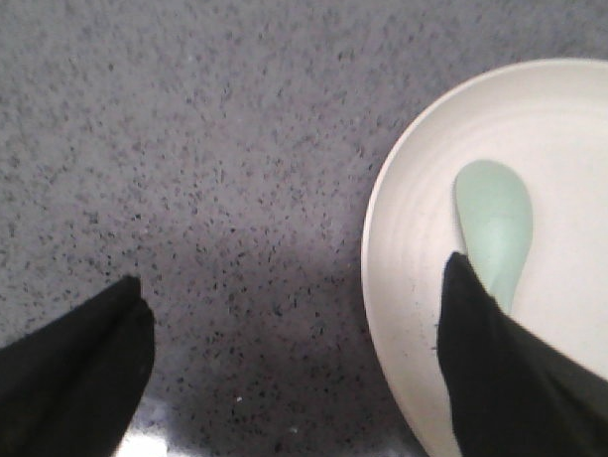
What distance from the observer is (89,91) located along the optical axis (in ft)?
0.849

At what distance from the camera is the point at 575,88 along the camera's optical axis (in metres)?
0.252

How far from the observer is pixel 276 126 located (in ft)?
0.838

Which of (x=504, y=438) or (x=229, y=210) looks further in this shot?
(x=229, y=210)

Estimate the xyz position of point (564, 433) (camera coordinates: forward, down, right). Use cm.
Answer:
(6.8, 2.8, 3.6)

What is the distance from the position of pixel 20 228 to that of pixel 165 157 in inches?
2.91

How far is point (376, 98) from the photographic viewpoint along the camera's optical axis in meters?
0.265

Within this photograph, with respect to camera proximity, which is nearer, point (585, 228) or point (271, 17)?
point (585, 228)

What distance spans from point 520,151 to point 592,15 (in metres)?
0.116

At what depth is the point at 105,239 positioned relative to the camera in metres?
0.232

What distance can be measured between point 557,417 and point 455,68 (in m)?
0.242

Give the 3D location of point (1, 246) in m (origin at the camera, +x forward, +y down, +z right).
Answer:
(0.229, 0.008, -0.140)

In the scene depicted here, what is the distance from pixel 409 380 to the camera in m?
0.214

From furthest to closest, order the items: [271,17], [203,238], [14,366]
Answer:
[271,17], [203,238], [14,366]

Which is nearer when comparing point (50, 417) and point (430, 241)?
point (50, 417)

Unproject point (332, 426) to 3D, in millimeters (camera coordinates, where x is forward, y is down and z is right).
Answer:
(208, 82, 12)

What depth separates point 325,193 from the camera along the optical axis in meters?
0.244

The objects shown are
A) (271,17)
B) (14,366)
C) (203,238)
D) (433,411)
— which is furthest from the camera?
(271,17)

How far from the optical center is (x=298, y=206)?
0.241 metres

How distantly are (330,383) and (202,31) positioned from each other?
0.202m

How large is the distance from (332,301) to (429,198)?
0.235ft

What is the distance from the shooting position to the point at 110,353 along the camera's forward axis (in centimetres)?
9.1

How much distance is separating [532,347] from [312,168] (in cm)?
17.6
